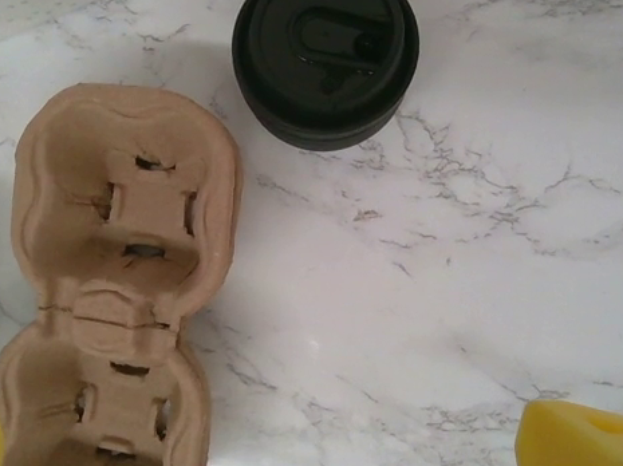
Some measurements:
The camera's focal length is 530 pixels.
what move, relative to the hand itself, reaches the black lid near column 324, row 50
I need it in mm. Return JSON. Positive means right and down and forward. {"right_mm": 29, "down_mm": -43, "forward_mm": 182}
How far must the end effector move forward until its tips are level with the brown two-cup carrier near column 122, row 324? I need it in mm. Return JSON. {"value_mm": 128}
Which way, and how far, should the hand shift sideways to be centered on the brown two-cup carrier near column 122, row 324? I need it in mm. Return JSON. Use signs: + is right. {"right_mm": -63}
